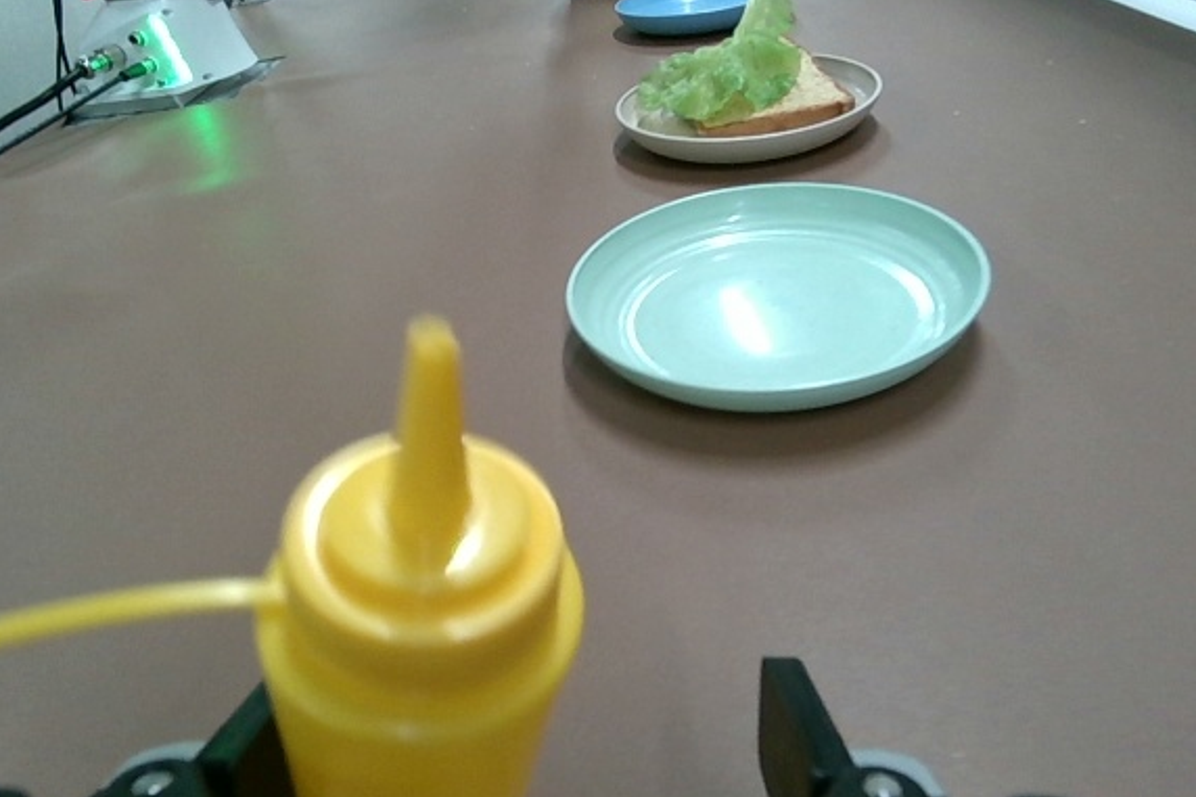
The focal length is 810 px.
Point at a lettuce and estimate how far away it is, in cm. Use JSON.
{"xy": [711, 86], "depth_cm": 59.6}
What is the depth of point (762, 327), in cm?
39.0
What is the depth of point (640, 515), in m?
0.31
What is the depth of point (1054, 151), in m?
0.52
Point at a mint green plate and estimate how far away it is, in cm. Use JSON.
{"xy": [787, 295], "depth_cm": 40.9}
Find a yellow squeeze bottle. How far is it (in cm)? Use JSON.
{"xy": [419, 641], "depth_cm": 10.4}
